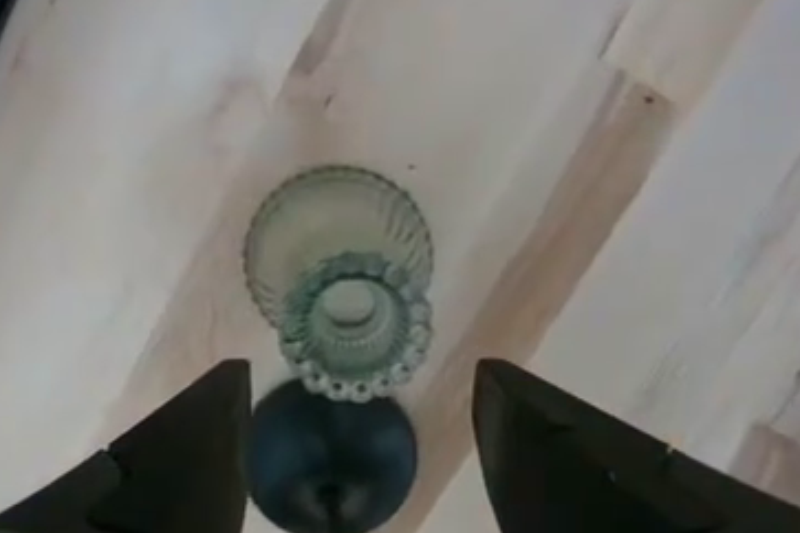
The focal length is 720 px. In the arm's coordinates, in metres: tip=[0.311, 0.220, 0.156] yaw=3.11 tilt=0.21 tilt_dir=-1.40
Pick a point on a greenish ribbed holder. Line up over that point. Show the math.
Greenish ribbed holder: pixel (358, 269)
Spot straight below the gripper: (356, 309)
Offset right in the image ≈ 0.001 m
Offset up in the image ≈ 0.010 m
Image right, in the arm's axes = (cos(yaw), sin(yaw)) = (cos(3.11), sin(3.11)) = (-1.000, 0.032)
Image up, in the arm's axes = (-sin(yaw), cos(yaw)) = (-0.032, -1.000)
Move = offset right × image right + offset up × image up = 0.001 × (-1.000, 0.032) + 0.010 × (-0.032, -1.000) = (-0.001, -0.010) m
New position = tip + move = (0.311, 0.220) + (-0.001, -0.010) = (0.310, 0.210) m
Length of the move = √((-0.001)² + (-0.010)²) = 0.010 m
Lined up before moving (within 0.02 m)? 0.010 < 0.02, so yes
